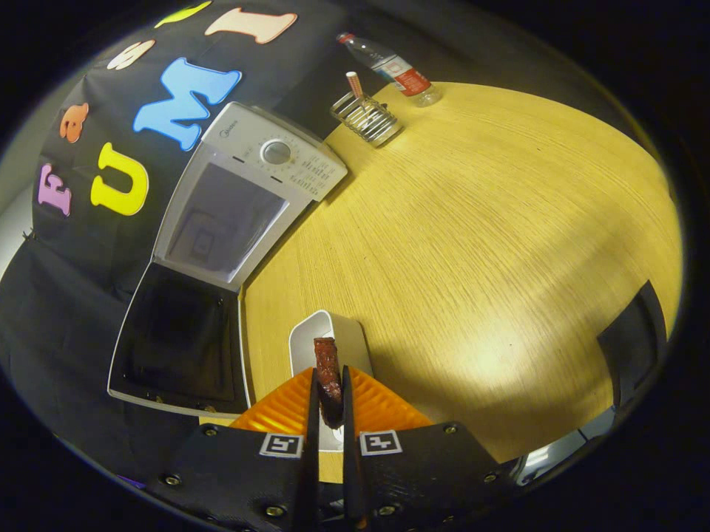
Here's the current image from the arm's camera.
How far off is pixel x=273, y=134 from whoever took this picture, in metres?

approximately 0.273 m

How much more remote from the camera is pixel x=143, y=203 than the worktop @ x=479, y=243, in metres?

approximately 0.424 m

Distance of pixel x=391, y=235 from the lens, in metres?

approximately 0.268 m

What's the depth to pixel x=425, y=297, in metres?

approximately 0.207 m

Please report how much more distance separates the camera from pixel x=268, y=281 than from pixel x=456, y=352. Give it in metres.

approximately 0.299 m

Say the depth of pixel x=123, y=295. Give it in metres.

approximately 0.729 m

